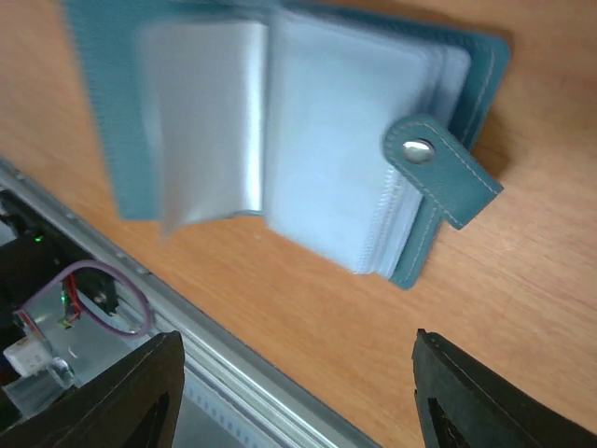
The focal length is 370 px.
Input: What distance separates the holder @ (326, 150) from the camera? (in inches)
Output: 5.4 inches
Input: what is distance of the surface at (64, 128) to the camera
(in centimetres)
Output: 28.2 centimetres
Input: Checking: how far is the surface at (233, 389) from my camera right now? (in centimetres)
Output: 33.2 centimetres
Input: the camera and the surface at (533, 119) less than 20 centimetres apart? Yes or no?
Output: yes
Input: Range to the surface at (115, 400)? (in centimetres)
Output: 6.1 centimetres
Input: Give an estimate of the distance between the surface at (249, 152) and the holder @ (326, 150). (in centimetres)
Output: 4.6 centimetres
